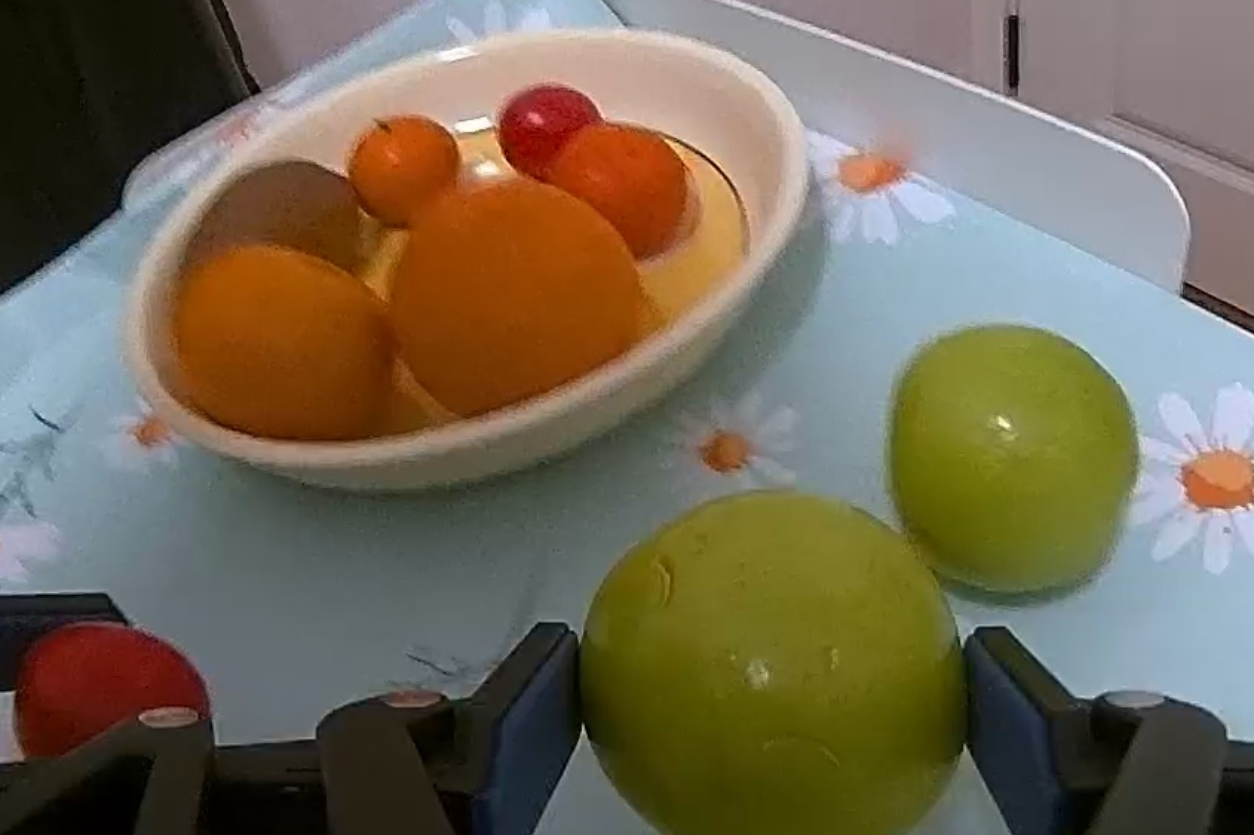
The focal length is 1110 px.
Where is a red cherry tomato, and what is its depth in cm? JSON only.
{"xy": [537, 119], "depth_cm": 33.5}
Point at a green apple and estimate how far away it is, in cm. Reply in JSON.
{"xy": [767, 654], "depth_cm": 11.8}
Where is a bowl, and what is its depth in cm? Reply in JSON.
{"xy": [677, 86], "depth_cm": 34.8}
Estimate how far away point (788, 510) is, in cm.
13.5
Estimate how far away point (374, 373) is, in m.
0.255
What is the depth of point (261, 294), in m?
0.246
